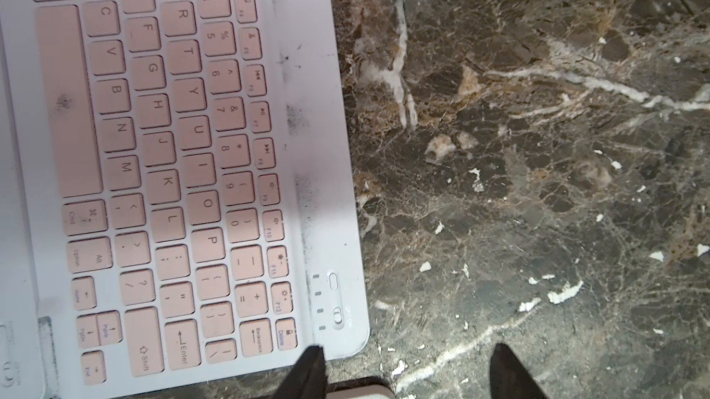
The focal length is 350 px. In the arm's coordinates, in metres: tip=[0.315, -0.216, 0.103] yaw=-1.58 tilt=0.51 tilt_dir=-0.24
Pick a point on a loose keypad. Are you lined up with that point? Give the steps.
Loose keypad: pixel (172, 120)
Spot straight below the gripper: (384, 272)
Error right in the image ~ -0.104 m
Error up in the image ~ 0.074 m
Image right, in the arm's axes = (cos(yaw), sin(yaw)) = (cos(-1.58), sin(-1.58)) = (-0.009, -1.000)
Image up, in the arm's axes = (-sin(yaw), cos(yaw)) = (1.000, -0.009)
Move = error right * image right + error up * image up = -0.104 * (-0.009, -1.000) + 0.074 * (1.000, -0.009) = (0.075, 0.103) m
Goal = tip + move = (0.315, -0.216) + (0.075, 0.103) = (0.390, -0.113) m
Distance to move = sqrt(0.075**2 + 0.103**2) = 0.127 m
Lined up (within 0.02 m)? 0.127 >= 0.02, so no
